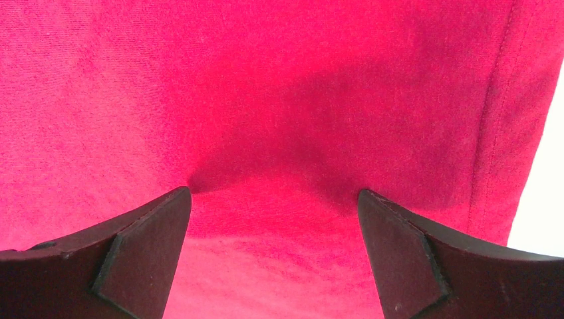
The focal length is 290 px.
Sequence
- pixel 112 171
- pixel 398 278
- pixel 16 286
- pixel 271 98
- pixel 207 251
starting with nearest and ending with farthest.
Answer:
pixel 16 286
pixel 398 278
pixel 271 98
pixel 112 171
pixel 207 251

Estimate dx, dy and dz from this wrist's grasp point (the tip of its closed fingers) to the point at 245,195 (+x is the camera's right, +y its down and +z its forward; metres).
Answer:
(-0.015, 0.001, 0.000)

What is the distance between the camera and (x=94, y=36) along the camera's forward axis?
4.46 inches

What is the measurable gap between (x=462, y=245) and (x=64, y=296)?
0.315 feet

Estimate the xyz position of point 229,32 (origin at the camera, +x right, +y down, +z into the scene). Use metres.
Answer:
(-0.019, -0.048, 0.109)

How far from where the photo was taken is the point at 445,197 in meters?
0.142

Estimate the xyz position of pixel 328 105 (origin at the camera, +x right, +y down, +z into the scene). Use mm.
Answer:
(20, -23, 122)

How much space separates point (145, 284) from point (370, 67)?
0.115 meters

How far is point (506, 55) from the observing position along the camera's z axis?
0.350ft

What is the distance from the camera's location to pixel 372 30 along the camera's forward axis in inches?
4.17

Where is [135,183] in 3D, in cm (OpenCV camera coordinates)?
(-7.6, 1.3, 15.1)

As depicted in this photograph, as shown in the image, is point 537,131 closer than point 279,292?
Yes

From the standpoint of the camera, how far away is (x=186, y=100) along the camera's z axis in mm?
125

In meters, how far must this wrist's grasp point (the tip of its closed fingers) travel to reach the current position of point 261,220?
0.018

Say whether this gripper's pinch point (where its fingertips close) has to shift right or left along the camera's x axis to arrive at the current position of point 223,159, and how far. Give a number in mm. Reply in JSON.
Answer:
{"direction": "left", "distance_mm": 24}

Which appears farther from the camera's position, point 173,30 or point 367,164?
point 367,164

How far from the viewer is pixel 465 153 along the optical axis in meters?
0.130

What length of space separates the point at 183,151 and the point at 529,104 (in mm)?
149

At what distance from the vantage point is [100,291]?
73 mm

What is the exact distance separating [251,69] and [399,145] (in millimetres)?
73

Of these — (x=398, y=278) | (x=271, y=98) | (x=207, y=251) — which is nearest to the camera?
(x=398, y=278)

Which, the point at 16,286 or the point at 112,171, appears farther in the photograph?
the point at 112,171

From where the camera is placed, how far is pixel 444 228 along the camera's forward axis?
0.093 m

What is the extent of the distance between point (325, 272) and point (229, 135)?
0.104 metres

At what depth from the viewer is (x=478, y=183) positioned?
0.136 metres

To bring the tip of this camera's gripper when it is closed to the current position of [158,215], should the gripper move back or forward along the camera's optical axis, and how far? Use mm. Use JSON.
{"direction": "back", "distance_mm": 41}

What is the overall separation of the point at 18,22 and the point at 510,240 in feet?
0.820
